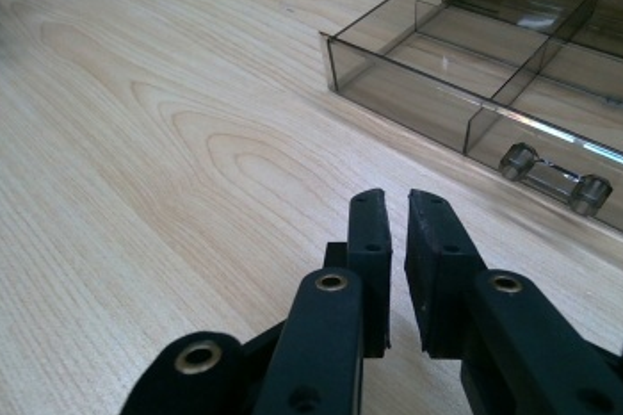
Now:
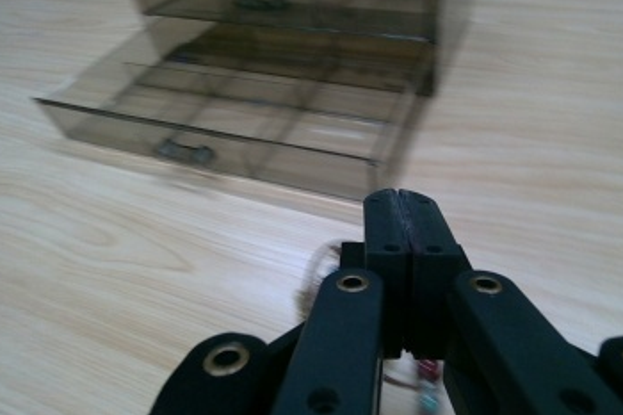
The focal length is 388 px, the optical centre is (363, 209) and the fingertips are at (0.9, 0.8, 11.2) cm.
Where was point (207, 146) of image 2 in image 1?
[603, 179]
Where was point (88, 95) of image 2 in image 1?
[367, 39]
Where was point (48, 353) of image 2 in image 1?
out of view
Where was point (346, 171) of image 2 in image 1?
out of view
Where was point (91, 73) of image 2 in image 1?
[376, 13]
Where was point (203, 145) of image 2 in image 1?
[591, 173]
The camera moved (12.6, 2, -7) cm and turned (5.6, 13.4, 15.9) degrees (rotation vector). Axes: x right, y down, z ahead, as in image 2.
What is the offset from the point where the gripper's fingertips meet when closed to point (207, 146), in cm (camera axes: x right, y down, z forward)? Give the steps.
Same point in image 1: (603, 179)
Lens distortion: small
Without the rotation = (603, 179) rotated by (-5.6, -13.4, -15.9) degrees = (481, 172)
Parallax in x = 481 - 207 = 274 px
Pixels from centre = 481 - 363 = 118 px
Depth = (focal length · move right - pixels from centre · move ahead) / parallax = (388 · 12.6 - 118 · (-7)) / 274 = (4888.8 - (-826)) / 274 = 5714.8 / 274 = 20.9 cm
Right of the camera = (x - centre x) · depth / focal length = (207 - 363) · 20.9 / 388 = -8.4 cm
Down from the camera = (y - centre y) · depth / focal length = (146 - 209) · 20.9 / 388 = -3.4 cm
Offset = (right, down, depth) - fingertips = (-8.4, -3.4, 20.9) - (0.9, 0.8, 11.2) = (-9.3, -4.2, 9.7) cm
If I closed now, would that point be between the fingertips? no
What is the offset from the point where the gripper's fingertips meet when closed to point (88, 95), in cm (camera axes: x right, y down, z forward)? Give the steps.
Same point in image 1: (367, 39)
Lens distortion: small
Without the rotation = (367, 39) rotated by (-5.6, -13.4, -15.9) degrees = (235, 95)
Parallax in x = 235 - 88 = 147 px
Pixels from centre = 235 - 363 = -128 px
Depth = (focal length · move right - pixels from centre · move ahead) / parallax = (388 · 12.6 - (-128) · (-7)) / 147 = (4888.8 - 896) / 147 = 3992.8 / 147 = 27.2 cm
Right of the camera ≈ -19.6 cm
Down from the camera ≈ -8.1 cm
Offset = (right, down, depth) - fingertips = (-19.6, -8.1, 27.2) - (0.9, 0.8, 11.2) = (-20.5, -8.9, 16.0) cm
If I closed now, would that point be between the fingertips? no
